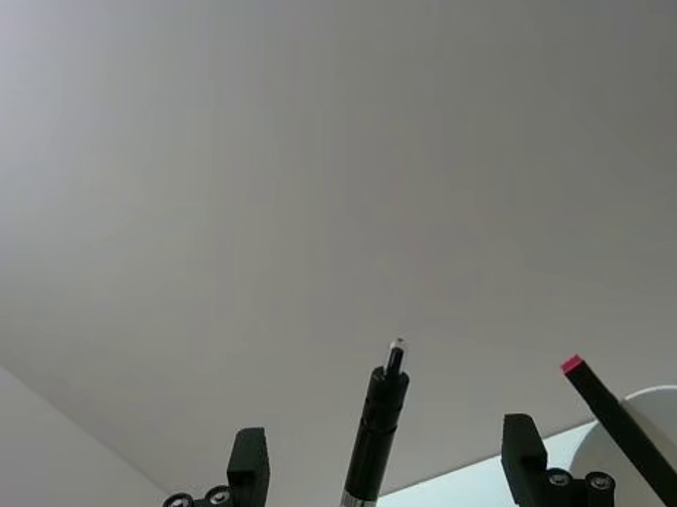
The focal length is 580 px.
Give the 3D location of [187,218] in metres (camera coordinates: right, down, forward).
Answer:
(-0.139, -0.032, 0.543)

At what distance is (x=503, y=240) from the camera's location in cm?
42.7

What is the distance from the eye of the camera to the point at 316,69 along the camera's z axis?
412 mm

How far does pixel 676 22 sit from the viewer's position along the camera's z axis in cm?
30.9

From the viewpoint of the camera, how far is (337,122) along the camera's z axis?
43.0 cm

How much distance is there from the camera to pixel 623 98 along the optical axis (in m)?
0.341

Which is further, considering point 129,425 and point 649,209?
point 129,425

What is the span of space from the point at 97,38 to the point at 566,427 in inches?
20.21

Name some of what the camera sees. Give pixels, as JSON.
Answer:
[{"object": "pen", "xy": [370, 449]}]

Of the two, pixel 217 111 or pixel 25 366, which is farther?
pixel 25 366

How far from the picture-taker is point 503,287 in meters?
0.450

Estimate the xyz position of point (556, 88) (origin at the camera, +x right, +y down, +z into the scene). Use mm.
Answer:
(136, -103, 354)

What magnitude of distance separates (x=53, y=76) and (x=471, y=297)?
0.400 metres

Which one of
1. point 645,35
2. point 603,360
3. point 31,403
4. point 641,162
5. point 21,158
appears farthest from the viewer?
point 31,403

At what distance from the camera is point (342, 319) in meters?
0.540

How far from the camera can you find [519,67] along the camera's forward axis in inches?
14.02

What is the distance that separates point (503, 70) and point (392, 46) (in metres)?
0.075

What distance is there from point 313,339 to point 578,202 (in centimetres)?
28.9
